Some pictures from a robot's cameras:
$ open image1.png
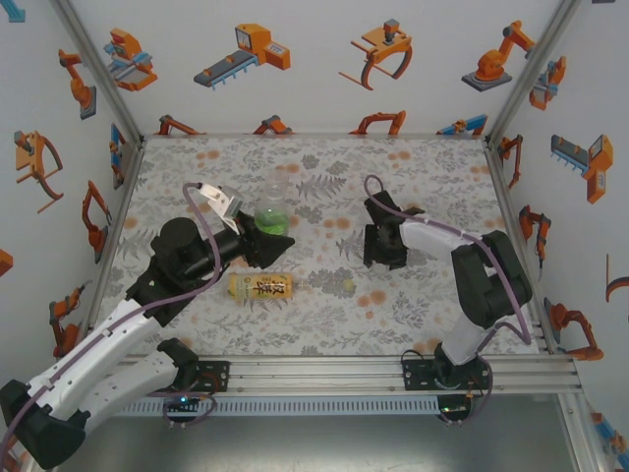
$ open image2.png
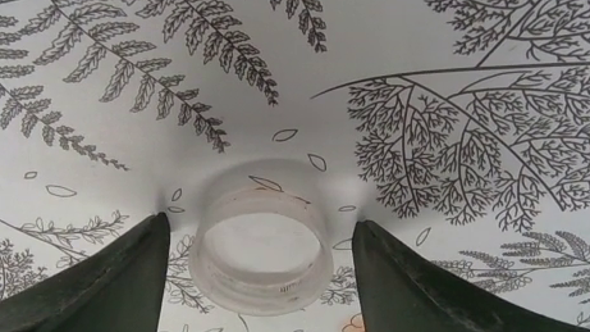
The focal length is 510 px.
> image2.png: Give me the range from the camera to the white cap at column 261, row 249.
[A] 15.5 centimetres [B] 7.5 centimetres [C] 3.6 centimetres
A
